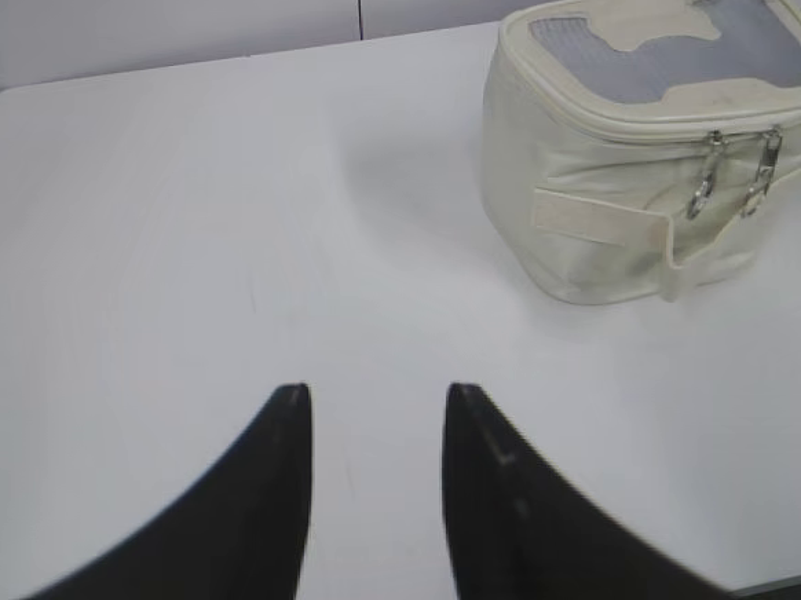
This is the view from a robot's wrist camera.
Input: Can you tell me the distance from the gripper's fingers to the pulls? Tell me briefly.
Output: It measures 28.7 cm.
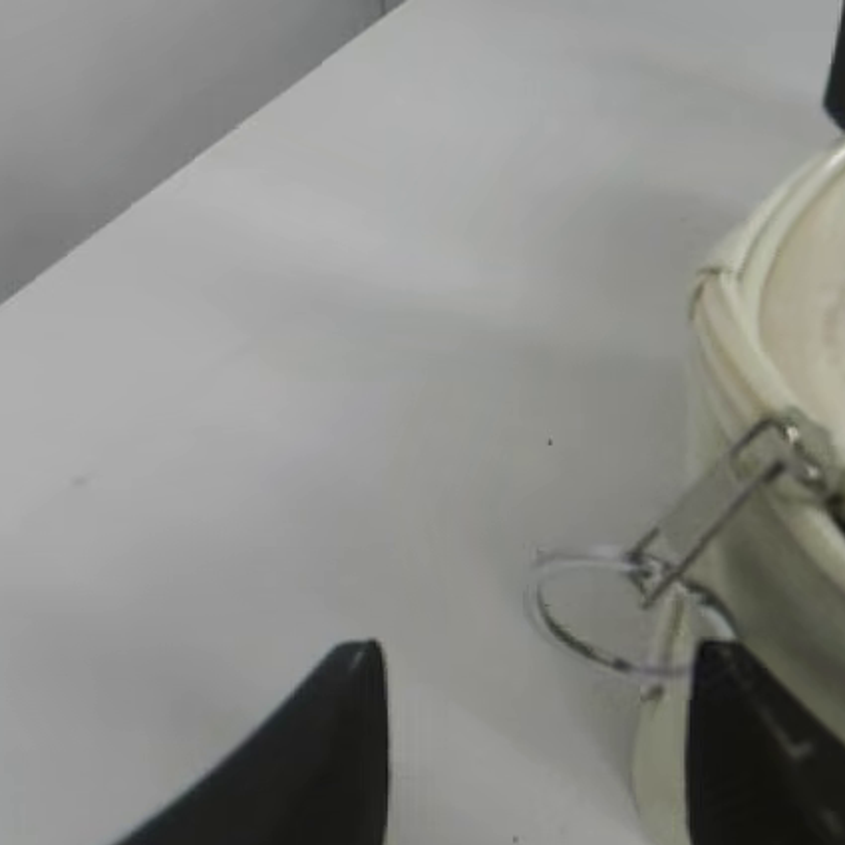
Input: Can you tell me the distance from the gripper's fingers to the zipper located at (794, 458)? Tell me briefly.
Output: It measures 4.6 cm.
